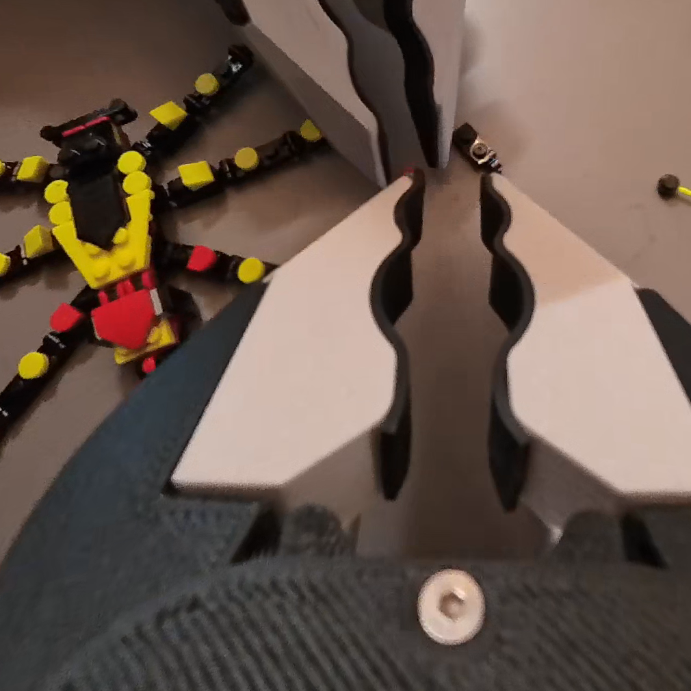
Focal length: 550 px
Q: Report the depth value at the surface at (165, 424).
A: The depth is 3.2 in.
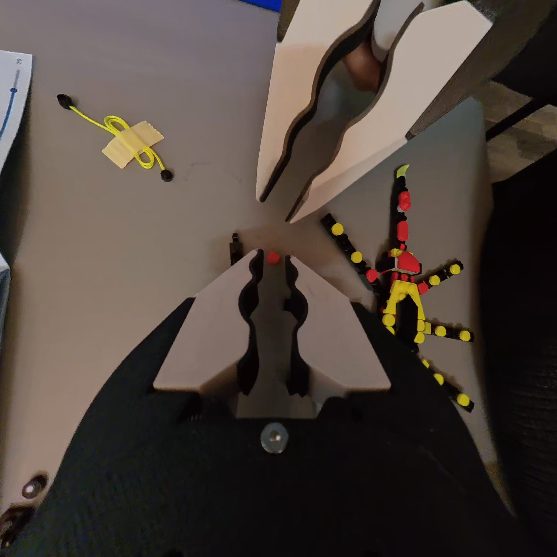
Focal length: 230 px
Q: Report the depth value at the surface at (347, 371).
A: The depth is 2.7 in.
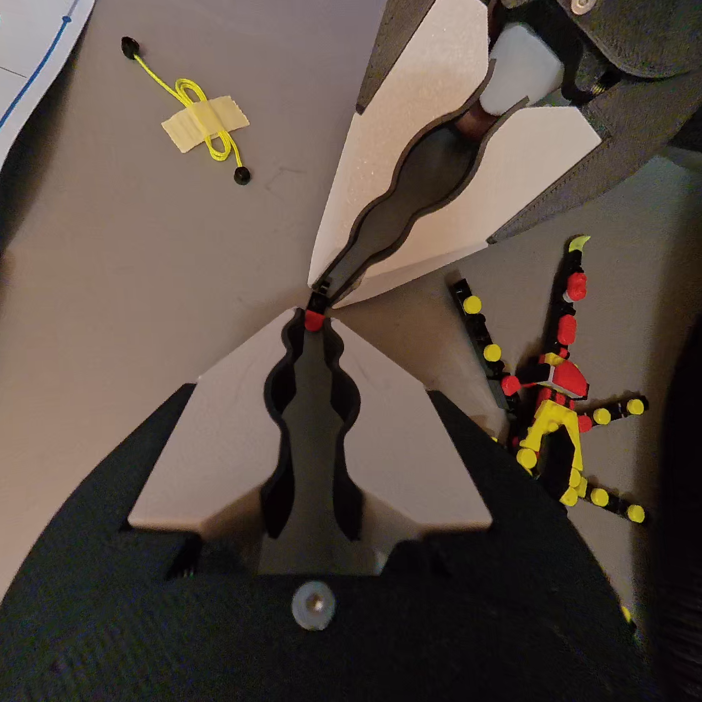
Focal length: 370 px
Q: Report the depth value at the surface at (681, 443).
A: The depth is 8.2 in.
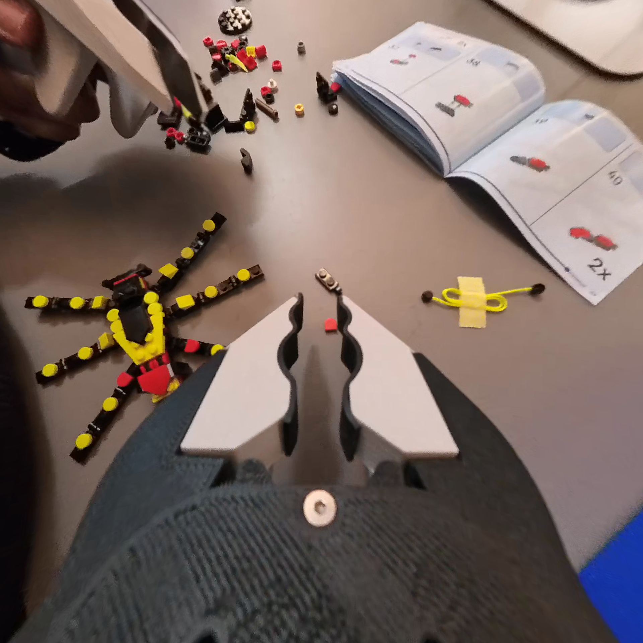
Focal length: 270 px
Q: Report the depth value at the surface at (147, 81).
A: The depth is 4.3 in.
